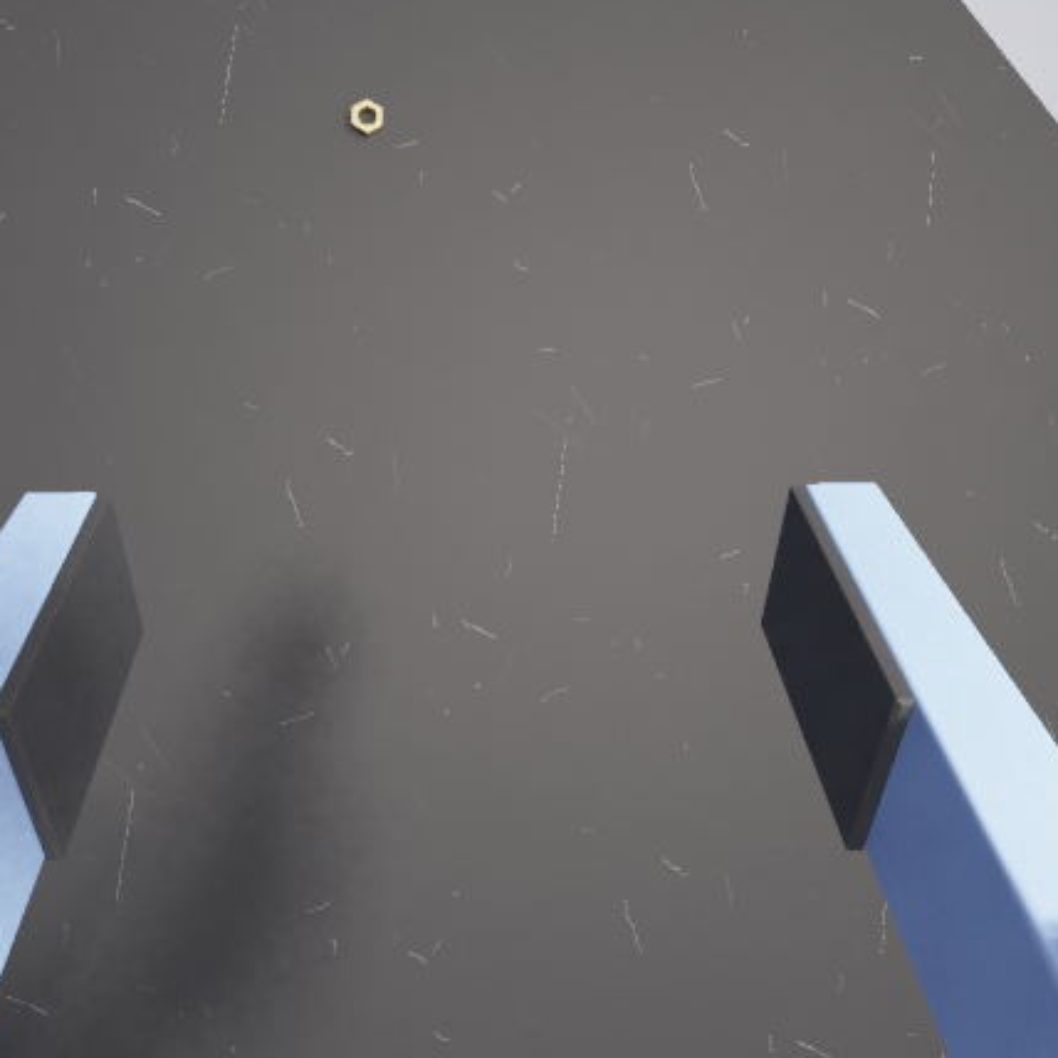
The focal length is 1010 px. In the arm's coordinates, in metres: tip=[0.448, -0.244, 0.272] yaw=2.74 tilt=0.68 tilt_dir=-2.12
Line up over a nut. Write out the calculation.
Nut: pixel (367, 110)
Going straight down, the gripper lands at: (374, 554)
Offset right in the picture ≈ -0.003 m
Offset up in the picture ≈ 0.145 m
Picture right, in the arm's axes = (cos(yaw), sin(yaw)) = (cos(2.74), sin(2.74)) = (-0.920, 0.391)
Picture up, in the arm's axes = (-sin(yaw), cos(yaw)) = (-0.391, -0.920)
Move = offset right * picture right + offset up * picture up = -0.003 * (-0.920, 0.391) + 0.145 * (-0.391, -0.920) = (-0.054, -0.135) m
New position = tip + move = (0.448, -0.244) + (-0.054, -0.135) = (0.394, -0.379) m
Distance to move = sqrt((-0.054)^2 + (-0.135)^2) = 0.145 m
Lined up before moving (within 0.02 m)? 0.145 >= 0.02, so no
